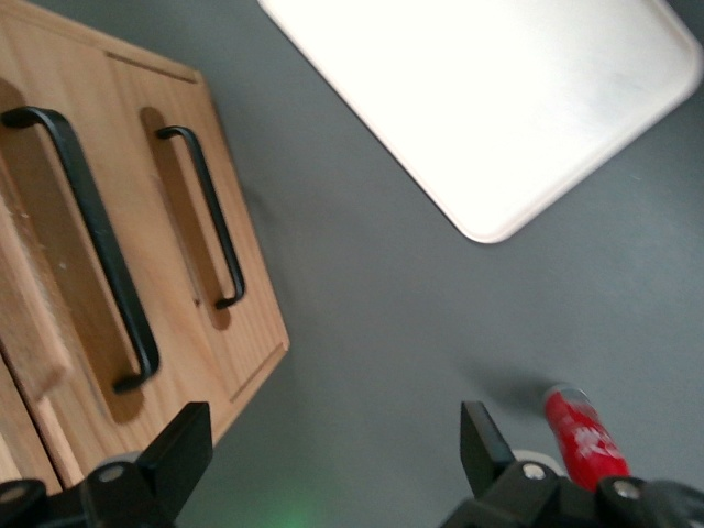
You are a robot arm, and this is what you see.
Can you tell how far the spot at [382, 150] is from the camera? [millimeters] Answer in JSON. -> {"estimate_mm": 469}
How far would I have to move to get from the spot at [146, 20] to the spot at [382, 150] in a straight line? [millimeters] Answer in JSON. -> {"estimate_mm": 307}
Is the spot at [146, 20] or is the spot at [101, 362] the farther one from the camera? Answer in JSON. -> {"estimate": "spot at [146, 20]"}
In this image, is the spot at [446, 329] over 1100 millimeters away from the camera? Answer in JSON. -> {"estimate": false}
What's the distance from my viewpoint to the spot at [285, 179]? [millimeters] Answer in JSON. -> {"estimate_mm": 498}
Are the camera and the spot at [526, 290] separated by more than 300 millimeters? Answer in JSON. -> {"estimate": true}
